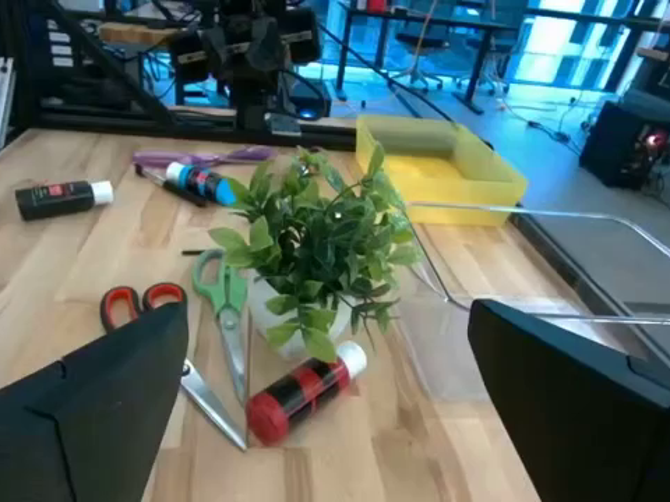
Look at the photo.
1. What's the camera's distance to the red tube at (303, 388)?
31.5 centimeters.
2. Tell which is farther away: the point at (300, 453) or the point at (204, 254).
The point at (204, 254).
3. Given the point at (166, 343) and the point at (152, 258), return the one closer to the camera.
The point at (166, 343).
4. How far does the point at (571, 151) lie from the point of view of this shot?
384.4 centimeters.
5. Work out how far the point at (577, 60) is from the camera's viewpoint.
469.8 centimeters.
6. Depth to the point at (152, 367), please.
8.2 centimeters.
